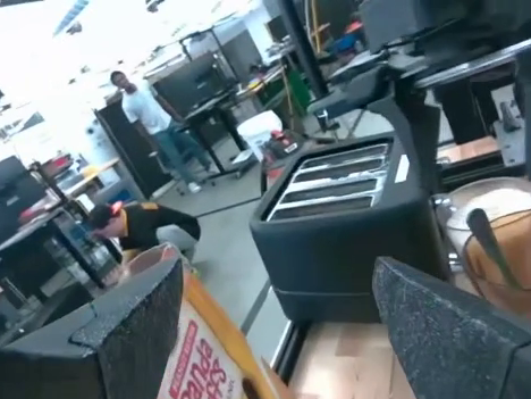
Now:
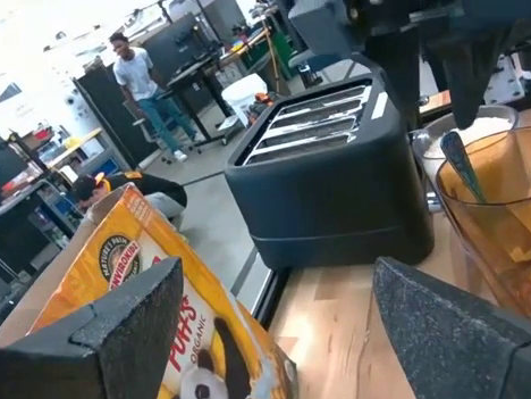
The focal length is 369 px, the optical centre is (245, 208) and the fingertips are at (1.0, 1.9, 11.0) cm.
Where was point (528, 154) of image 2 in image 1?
out of view
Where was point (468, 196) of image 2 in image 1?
[494, 271]
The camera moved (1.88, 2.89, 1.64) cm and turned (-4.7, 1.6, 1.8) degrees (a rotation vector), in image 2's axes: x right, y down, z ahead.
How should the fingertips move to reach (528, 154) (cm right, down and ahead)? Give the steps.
Match in image 1: out of view, so can't triangulate
Depth by eye ≈ 27.4 cm
Right of the camera ≈ 21.3 cm
Down from the camera ≈ -4.1 cm
From the fingertips = (right, down, depth) − fingertips = (21.3, -4.1, 27.4) − (1.0, 1.9, 11.0) = (20.3, -6.0, 16.4) cm
Between the fingers? no
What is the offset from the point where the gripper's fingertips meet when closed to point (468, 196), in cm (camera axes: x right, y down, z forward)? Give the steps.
Match in image 1: (494, 271)
Lens distortion: small
Corrected for the turn = (494, 271) rotated by (4.7, -1.6, -1.8) degrees = (478, 232)
Shift in y = 232 − 196 = 36 px
Pixels from centre = 232 − 208 = 24 px
Depth = (focal length × move down − pixels from centre × move ahead) ÷ shift = (369 × 2.89 − 24 × 1.64) ÷ 36 = (1066.41 − 39.36) ÷ 36 = 1027.05 ÷ 36 = 28.5 cm
Right of the camera = (x − centre x) × depth ÷ focal length = (468 − 245) × 28.5 ÷ 369 = 17.2 cm
Down from the camera = (y − centre y) × depth ÷ focal length = (196 − 208) × 28.5 ÷ 369 = -0.9 cm
From the fingertips = (right, down, depth) − fingertips = (17.2, -0.9, 28.5) − (1.0, 1.9, 11.0) = (16.2, -2.8, 17.5) cm
Between the fingers? no
